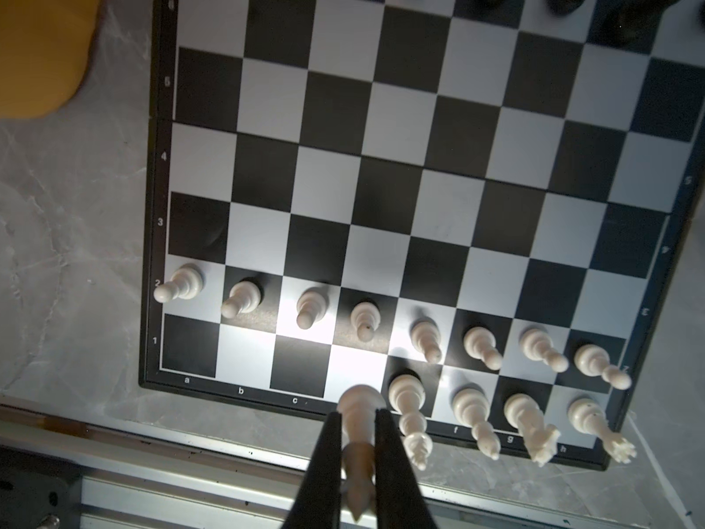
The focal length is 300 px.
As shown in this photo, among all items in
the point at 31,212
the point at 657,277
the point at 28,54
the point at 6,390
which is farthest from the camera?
the point at 6,390

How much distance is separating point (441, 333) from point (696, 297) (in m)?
0.155

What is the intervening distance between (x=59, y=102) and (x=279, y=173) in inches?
4.71

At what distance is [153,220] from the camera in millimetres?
160

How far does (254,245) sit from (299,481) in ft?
0.562

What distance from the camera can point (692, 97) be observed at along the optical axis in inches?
5.38

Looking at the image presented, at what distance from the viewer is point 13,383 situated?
0.662ft

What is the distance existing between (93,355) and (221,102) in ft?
0.561

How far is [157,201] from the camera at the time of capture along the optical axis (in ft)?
0.517

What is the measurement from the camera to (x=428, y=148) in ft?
0.479

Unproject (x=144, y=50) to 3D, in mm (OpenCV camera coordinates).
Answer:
(-111, -108, 158)

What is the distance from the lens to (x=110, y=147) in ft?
0.555

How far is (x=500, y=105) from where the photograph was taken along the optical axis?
0.462 ft

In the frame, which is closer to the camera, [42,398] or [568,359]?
[568,359]

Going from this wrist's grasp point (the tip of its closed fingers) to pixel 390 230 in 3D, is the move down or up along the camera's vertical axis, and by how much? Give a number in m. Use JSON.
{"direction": "up", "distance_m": 0.064}

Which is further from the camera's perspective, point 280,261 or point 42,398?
point 42,398

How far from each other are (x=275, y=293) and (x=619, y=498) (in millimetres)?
259

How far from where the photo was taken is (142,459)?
0.715ft

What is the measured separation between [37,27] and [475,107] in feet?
0.644

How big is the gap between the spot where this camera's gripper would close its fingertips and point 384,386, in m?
0.079

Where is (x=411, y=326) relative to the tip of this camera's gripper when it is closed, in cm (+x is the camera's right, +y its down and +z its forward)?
(3.2, -1.6, 6.8)

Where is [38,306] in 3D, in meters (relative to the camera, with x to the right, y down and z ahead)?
(-0.196, 0.024, 0.190)

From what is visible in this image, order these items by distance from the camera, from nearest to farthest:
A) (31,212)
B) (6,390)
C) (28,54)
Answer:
(28,54)
(31,212)
(6,390)

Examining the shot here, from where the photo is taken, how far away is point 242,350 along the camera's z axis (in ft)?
0.559

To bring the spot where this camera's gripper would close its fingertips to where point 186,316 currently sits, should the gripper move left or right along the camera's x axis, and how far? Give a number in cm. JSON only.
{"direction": "left", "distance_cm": 9.4}

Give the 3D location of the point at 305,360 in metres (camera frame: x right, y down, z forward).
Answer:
(-0.027, 0.050, 0.170)
